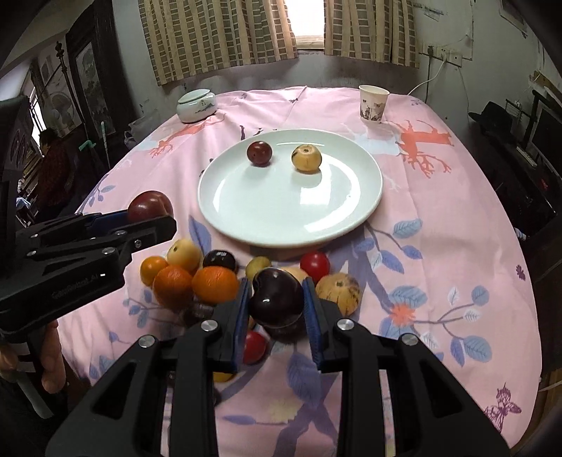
Determine whether the surface at [389, 66] is positioned farther from the camera than the surface at [197, 325].
Answer:
Yes.
I'd like the distance from the camera to the surface at [380, 262]. Report lengths in m. Tell me briefly.
Answer:
The depth is 0.213 m.
Depth to the surface at [282, 184], please. Report lengths in m. Tell me briefly.
Answer:
Roughly 0.308 m.
Work out how far the surface at [147, 291] is from the camera's viewpoint. Report lengths in m. Tell me briefly.
Answer:
Somewhere near 0.224 m.
What's the depth to the surface at [397, 146]? Report lengths in m. Tell me briefly.
Answer:
Estimated at 0.340 m.
